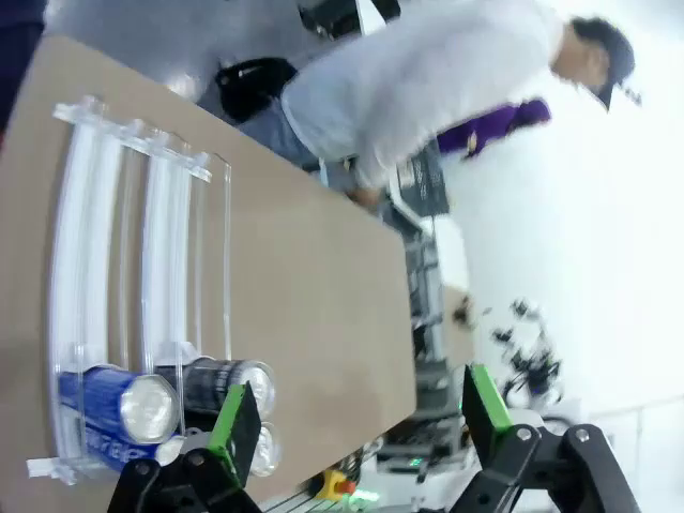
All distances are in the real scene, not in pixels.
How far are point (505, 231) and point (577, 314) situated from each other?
122.1cm

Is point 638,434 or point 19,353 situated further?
point 638,434

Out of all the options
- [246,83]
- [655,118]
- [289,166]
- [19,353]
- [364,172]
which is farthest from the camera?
[655,118]

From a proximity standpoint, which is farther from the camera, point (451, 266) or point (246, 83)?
point (451, 266)

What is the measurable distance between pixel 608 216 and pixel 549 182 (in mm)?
785

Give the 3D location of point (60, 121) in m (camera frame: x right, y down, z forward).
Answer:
(-0.301, -0.145, 0.321)

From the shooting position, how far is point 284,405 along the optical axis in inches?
23.96

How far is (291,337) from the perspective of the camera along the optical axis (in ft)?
2.170

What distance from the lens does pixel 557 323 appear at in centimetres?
367.3

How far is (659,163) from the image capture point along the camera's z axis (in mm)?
3224

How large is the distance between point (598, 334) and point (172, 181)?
14.012 ft

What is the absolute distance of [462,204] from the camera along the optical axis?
14.361 ft

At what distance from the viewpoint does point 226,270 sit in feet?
1.753

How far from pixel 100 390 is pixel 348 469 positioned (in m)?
0.937

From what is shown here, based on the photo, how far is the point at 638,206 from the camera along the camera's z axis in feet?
11.035

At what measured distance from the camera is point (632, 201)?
11.176 feet

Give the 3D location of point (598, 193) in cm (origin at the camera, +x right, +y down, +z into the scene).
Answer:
(284.1, -70.9, 362.0)

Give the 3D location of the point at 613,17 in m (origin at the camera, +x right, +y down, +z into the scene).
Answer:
(3.505, -3.105, 3.436)

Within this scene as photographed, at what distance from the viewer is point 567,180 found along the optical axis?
380.7cm

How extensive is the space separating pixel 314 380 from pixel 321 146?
55.4 cm

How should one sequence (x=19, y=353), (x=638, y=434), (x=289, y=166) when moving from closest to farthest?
(x=19, y=353) < (x=289, y=166) < (x=638, y=434)

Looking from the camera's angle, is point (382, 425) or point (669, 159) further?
point (669, 159)

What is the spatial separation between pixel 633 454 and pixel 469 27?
4.480 meters
